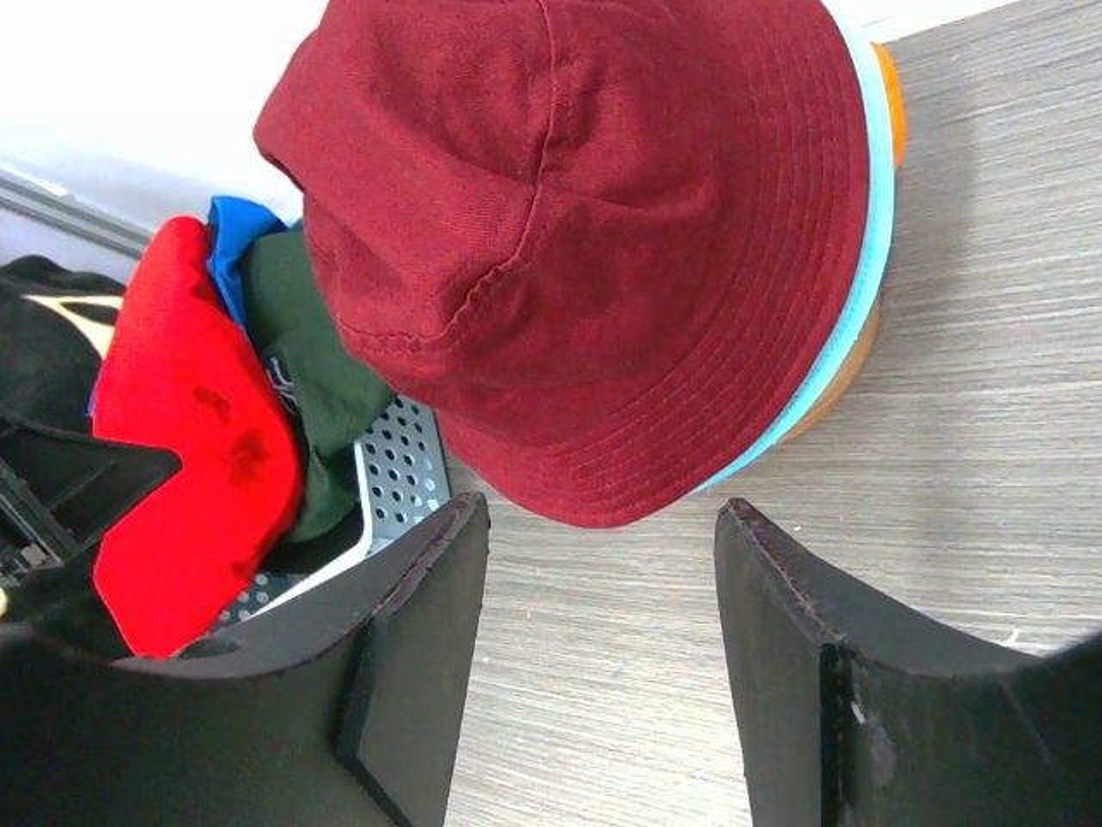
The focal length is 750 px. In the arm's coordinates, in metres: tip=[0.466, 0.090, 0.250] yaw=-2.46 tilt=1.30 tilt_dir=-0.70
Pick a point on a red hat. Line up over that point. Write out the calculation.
Red hat: at (575, 164)
Going straight down, the gripper lands at: (898, 618)
Error right in the image ≈ -0.017 m
Error up in the image ≈ 0.106 m
Image right, in the arm's axes = (cos(yaw), sin(yaw)) = (cos(-2.46), sin(-2.46)) = (-0.777, -0.630)
Image up, in the arm's axes = (-sin(yaw), cos(yaw)) = (0.630, -0.777)
Move = error right × image right + error up × image up = -0.017 × (-0.777, -0.630) + 0.106 × (0.630, -0.777) = (0.080, -0.072) m
Goal = tip + move = (0.466, 0.090) + (0.080, -0.072) = (0.546, 0.018) m
Length of the move = √(0.080² + (-0.072)²) = 0.108 m
Lined up before the move (within 0.02 m)? 0.108 ≥ 0.02, so no
